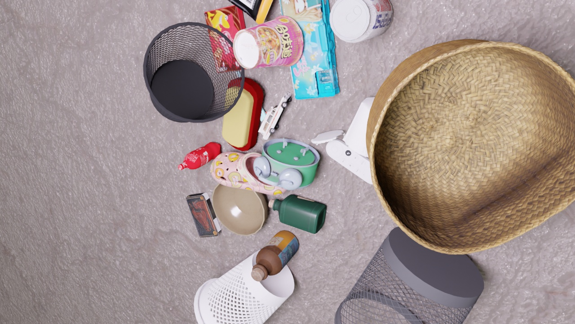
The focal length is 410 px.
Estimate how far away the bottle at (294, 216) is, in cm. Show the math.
Edges: (269, 202), (324, 220)
Actual size parallel to the image plane ≈ 13.6 cm
Apparent size = √((324 − 269)² + (220 − 202)²) = 58 px
Depth = focal length × actual size / apparent size = 410 × 13.6 / 58 = 96.1 cm
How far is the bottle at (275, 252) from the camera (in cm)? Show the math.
Edges: (294, 234), (253, 279)
Actual size parallel to the image plane ≈ 14.3 cm
Apparent size = √((294 − 253)² + (279 − 234)²) = 61 px
Depth = focal length × actual size / apparent size = 410 × 14.3 / 61 = 96.1 cm
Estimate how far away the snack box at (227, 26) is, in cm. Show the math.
Edges: (205, 11), (236, 33)
Actual size parallel to the image plane ≈ 8.3 cm
Apparent size = √((236 − 205)² + (33 − 11)²) = 38 px
Depth = focal length × actual size / apparent size = 410 × 8.3 / 38 = 89.6 cm
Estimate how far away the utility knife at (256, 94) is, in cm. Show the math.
Edges: (245, 77), (263, 118)
Actual size parallel to the image plane ≈ 10.1 cm
Apparent size = √((263 − 245)² + (118 − 77)²) = 45 px
Depth = focal length × actual size / apparent size = 410 × 10.1 / 45 = 92.0 cm
